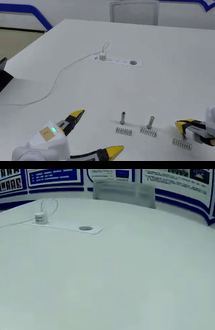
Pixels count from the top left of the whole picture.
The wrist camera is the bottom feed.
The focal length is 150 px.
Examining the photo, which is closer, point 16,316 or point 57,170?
point 16,316

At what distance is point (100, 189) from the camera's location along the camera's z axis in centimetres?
102.9

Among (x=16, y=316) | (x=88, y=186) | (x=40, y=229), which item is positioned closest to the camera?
(x=16, y=316)

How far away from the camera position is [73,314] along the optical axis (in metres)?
0.177

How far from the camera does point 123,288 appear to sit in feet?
0.758

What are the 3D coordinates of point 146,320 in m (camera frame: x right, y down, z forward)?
(0.054, 0.087, 0.180)

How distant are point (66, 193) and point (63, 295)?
2453 millimetres

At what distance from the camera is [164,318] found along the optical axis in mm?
184

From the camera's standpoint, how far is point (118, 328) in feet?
0.539

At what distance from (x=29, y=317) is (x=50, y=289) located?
5.9 cm

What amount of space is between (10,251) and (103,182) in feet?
2.867

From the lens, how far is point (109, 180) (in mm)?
1011

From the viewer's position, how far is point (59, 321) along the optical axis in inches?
6.46

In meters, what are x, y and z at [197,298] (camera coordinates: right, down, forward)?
(0.161, 0.072, 0.226)

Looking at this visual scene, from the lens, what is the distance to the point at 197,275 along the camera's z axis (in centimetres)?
29.1

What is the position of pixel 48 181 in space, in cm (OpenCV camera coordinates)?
(-92.8, -123.1, 236.1)

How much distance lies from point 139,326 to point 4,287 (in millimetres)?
216

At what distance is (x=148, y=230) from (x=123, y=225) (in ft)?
0.283

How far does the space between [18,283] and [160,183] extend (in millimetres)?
2042

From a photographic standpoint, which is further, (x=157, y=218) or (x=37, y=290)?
(x=157, y=218)

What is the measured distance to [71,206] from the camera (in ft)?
2.571

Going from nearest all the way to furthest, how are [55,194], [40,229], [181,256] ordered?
[181,256] < [40,229] < [55,194]

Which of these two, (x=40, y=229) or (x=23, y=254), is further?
(x=40, y=229)
